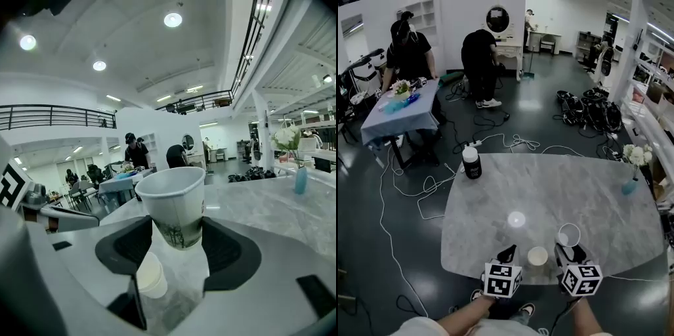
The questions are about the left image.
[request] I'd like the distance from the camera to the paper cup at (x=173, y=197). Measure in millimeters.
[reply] around 66 mm
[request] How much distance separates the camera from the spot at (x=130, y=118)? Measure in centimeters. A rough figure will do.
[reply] around 408 cm
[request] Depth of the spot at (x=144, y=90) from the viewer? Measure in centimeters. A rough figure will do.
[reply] around 614 cm
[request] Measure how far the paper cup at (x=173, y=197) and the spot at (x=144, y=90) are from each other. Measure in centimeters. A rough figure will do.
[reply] around 847 cm
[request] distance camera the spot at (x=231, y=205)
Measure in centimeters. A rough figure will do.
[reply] around 34 cm
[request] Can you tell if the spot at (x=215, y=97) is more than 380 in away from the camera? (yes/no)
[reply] no
